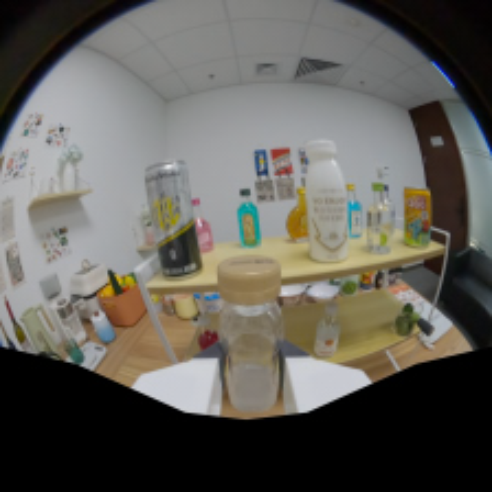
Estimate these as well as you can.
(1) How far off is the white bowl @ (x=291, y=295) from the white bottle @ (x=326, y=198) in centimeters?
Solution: 48.5
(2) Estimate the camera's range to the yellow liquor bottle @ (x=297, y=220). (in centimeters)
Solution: 31.3
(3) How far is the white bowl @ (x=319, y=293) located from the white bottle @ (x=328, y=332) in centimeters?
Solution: 46.4
